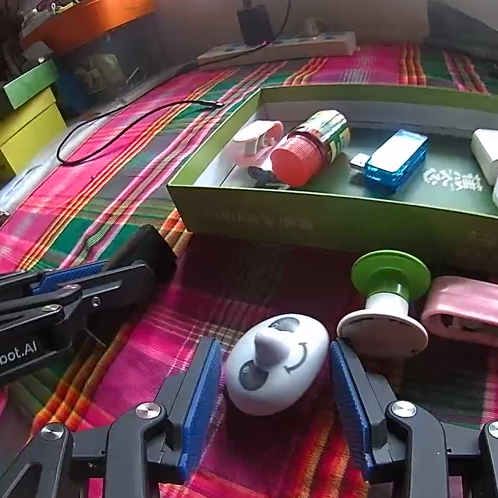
The white face-shaped toy measures 4.3 centimeters across.
Along the camera's viewing axis, the pink case is 10.4 centimeters out.
The white face-shaped toy lies at roughly 10.7 centimeters from the camera.
Between the green-capped spool and the tray, the more distant from the lens is the tray.
